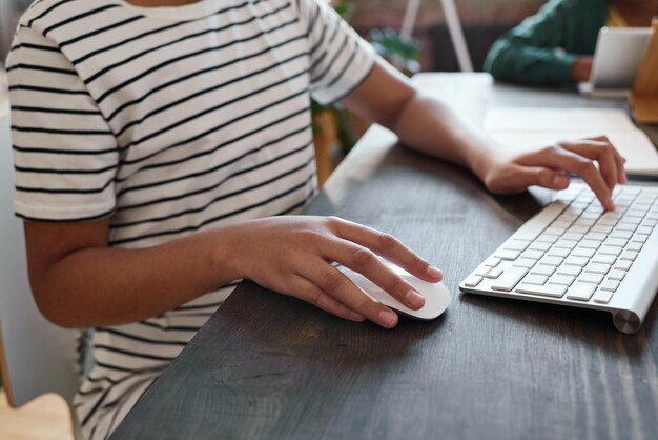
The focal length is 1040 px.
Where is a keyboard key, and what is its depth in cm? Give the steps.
Position in the image: (542, 290)
Edges: (516, 288), (566, 291)
Apparent size = sqrt((566 - 516)^2 + (291 - 288)^2) = 50 px
Physical size: about 3.9 cm
Distance = focal length * physical size / apparent size = 1040 * 3.9 / 50 = 81.1 cm
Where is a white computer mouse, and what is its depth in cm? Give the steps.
Position in the image: (423, 287)
Edges: (336, 267), (449, 304)
Apparent size = sqrt((449 - 336)^2 + (304 - 267)^2) = 119 px
Physical size: about 9.5 cm
Distance = focal length * physical size / apparent size = 1040 * 9.5 / 119 = 83.0 cm
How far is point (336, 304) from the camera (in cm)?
84.3
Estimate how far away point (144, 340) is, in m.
1.10
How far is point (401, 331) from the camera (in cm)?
82.3
